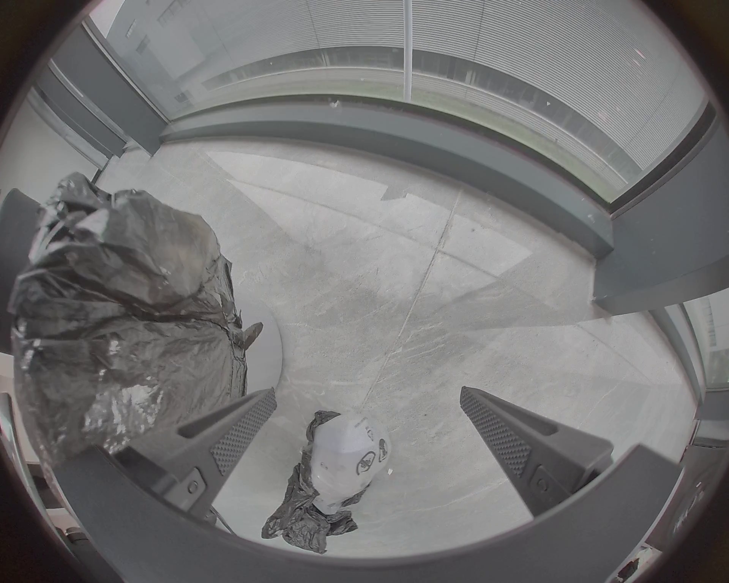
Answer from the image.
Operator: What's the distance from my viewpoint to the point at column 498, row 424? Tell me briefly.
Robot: Looking through the camera, the point at column 498, row 424 is about 0.059 meters away.
